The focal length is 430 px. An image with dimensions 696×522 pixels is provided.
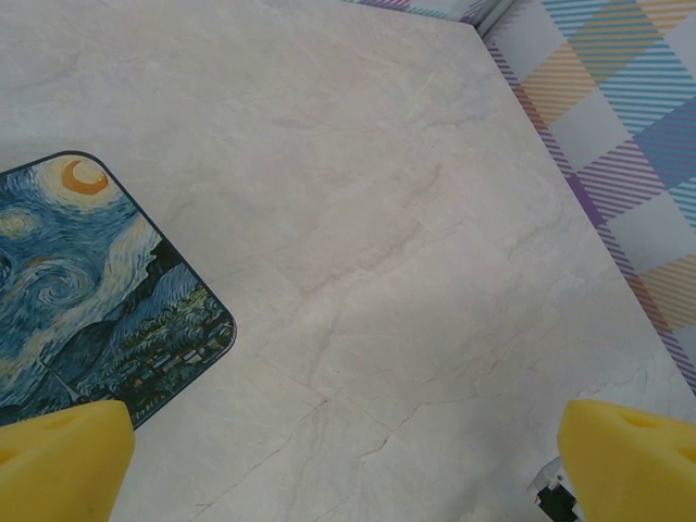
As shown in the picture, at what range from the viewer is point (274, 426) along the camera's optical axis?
27.6 cm

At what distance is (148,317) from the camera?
7.73 inches

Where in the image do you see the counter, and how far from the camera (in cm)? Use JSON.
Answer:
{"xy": [413, 218], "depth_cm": 42.0}

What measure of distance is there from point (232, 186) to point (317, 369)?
156 mm

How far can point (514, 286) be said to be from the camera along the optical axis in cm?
45.0

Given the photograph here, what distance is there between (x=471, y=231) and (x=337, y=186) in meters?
0.16

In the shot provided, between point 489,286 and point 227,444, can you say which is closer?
point 227,444

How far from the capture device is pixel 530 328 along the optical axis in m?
0.43

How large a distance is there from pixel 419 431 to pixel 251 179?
9.36 inches

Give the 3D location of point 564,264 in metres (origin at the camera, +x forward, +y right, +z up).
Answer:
(0.512, 0.269, -0.003)

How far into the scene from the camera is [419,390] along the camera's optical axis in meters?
0.34

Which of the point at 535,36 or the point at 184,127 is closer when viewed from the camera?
the point at 184,127

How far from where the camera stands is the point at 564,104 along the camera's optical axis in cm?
65.0

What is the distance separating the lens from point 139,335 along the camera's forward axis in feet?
0.63

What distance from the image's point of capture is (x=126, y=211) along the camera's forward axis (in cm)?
21.1

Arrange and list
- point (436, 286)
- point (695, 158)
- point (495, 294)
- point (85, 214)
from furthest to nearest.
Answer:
point (695, 158), point (495, 294), point (436, 286), point (85, 214)

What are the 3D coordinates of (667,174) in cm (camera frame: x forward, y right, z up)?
(56.5, 43.5, 11.8)

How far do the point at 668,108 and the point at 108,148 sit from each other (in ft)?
2.14

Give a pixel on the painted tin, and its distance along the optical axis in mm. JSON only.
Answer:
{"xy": [98, 305], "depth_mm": 188}
